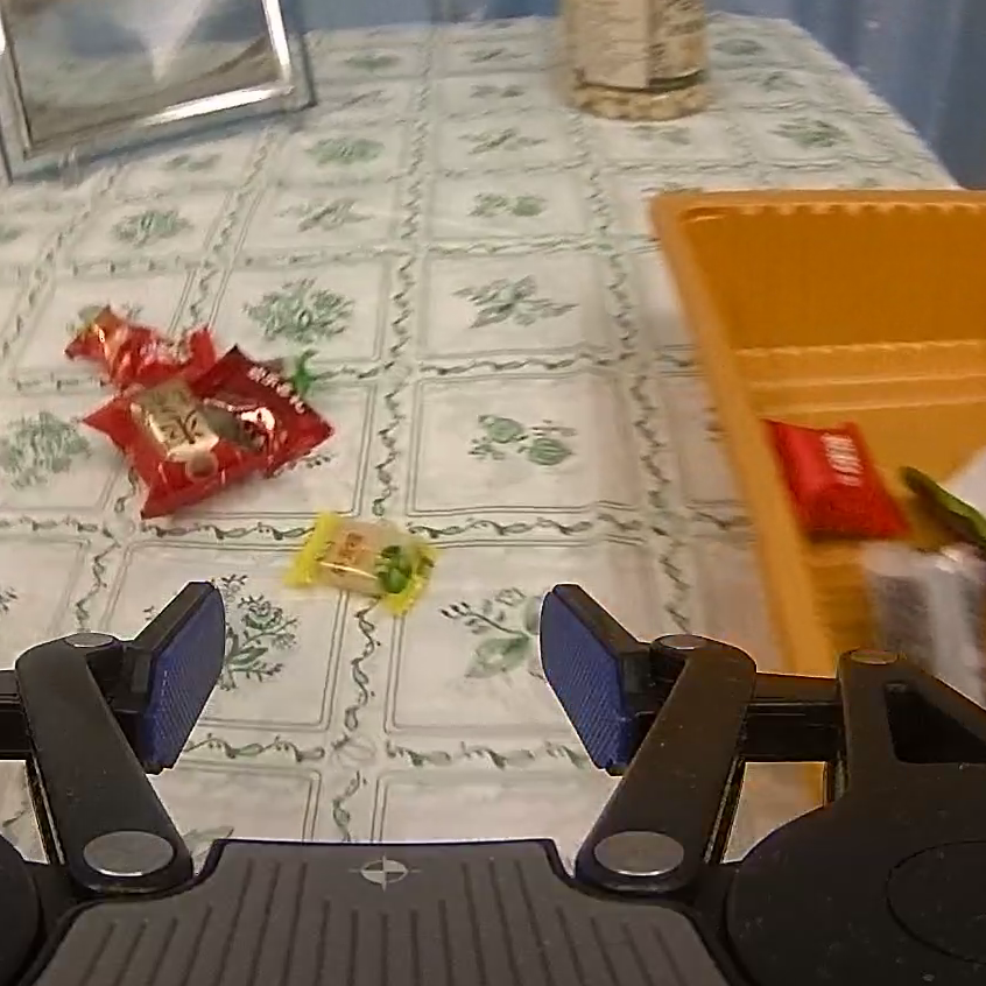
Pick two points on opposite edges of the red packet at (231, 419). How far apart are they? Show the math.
Real size ≈ 7.0 cm
Edges: (128, 461), (297, 393)
Apparent size = √((297 - 128)² + (461 - 393)²) = 182 px
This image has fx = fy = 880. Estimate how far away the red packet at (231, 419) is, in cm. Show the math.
Depth = focal length × real size / apparent size = 880 × 7.0 / 182 = 33.8 cm
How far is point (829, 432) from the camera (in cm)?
26.7
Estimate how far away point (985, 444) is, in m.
0.292
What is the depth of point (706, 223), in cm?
32.8
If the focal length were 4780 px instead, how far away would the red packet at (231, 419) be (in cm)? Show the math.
Depth = focal length × real size / apparent size = 4780 × 7.0 / 182 = 183.8 cm
